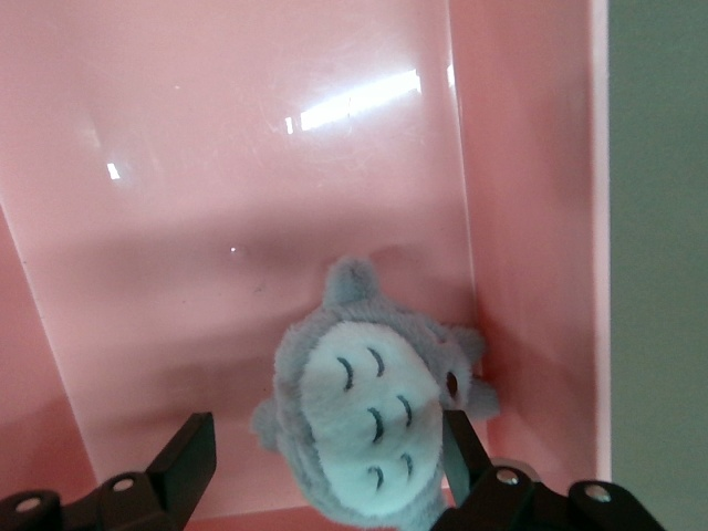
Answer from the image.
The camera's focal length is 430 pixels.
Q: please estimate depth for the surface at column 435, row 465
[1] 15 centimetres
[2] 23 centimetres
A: 1
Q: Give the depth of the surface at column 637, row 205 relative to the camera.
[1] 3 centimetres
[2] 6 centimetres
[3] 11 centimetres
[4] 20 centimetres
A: 4
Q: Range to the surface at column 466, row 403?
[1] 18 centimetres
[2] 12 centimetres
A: 1
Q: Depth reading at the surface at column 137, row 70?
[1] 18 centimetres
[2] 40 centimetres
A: 1
